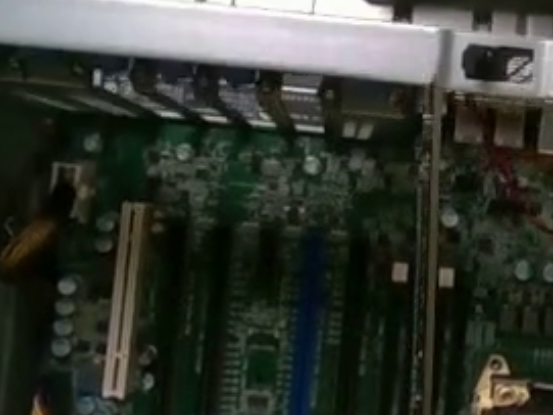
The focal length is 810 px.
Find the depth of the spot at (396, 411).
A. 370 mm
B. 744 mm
A
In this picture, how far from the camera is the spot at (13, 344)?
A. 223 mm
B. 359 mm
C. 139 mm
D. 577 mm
B
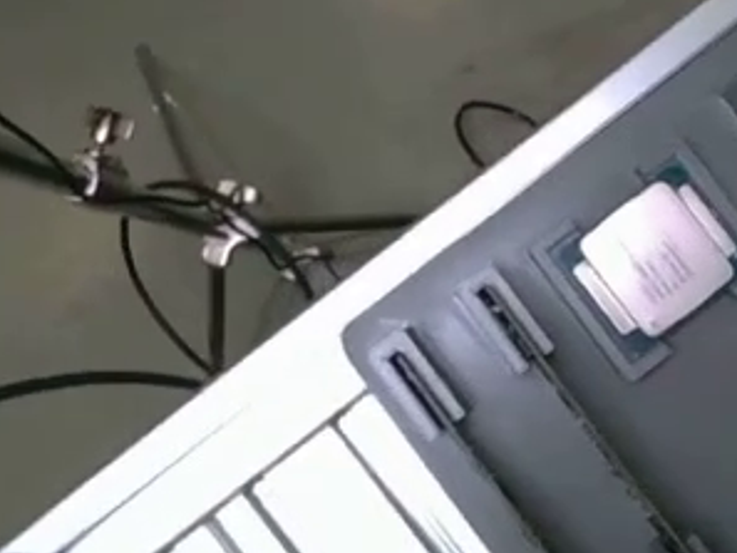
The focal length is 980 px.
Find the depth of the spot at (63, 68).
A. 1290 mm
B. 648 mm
A
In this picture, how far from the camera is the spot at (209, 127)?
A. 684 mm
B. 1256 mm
B
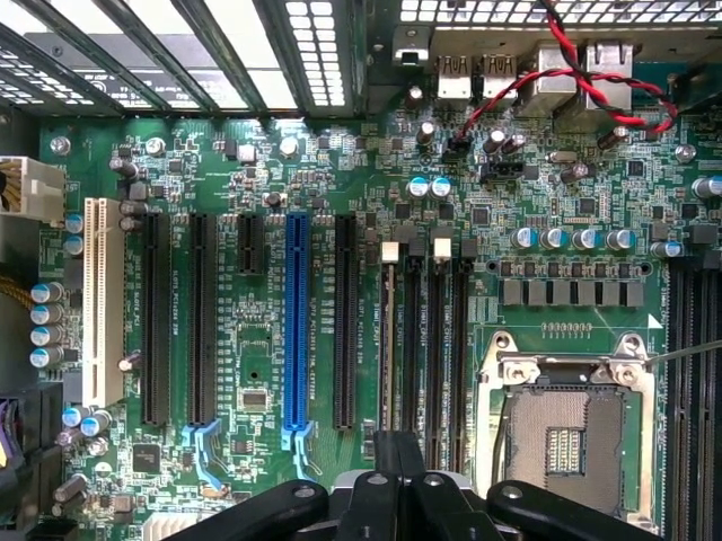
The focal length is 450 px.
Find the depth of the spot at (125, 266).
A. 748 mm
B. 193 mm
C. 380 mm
B
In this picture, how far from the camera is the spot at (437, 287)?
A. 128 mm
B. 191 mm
B
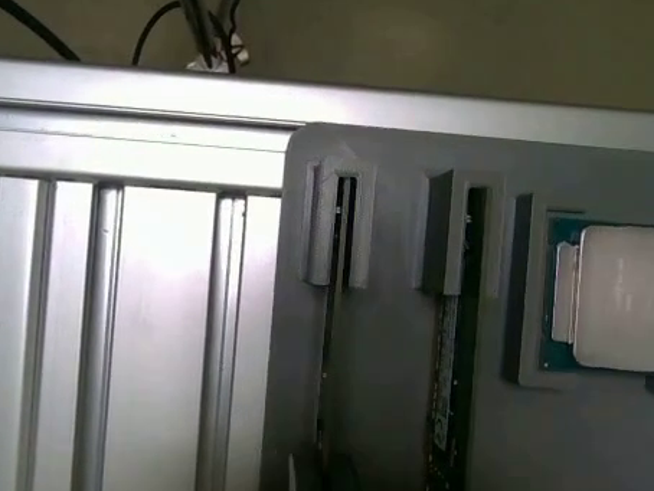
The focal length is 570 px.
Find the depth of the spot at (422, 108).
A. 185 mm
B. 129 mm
A
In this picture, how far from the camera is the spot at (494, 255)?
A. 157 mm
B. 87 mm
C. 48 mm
A
